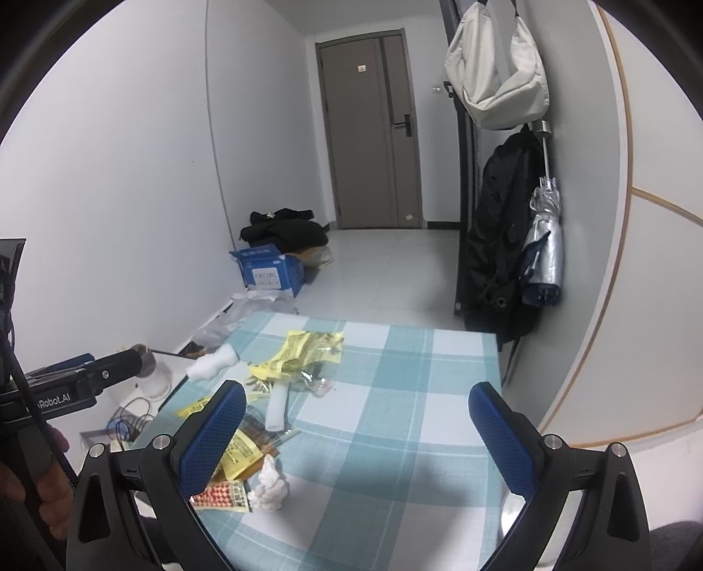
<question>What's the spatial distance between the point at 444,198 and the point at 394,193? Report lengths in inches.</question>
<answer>Estimated: 17.7 in.</answer>
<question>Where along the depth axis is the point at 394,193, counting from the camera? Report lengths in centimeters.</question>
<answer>229.0 cm.</answer>
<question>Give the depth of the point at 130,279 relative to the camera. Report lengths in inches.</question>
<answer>Somewhere near 28.7 in.</answer>
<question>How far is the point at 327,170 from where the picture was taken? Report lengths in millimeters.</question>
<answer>I'd say 2289 mm.</answer>
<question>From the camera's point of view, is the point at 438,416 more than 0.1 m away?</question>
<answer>Yes.</answer>
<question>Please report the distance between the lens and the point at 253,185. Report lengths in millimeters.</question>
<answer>About 1408 mm from the camera.</answer>
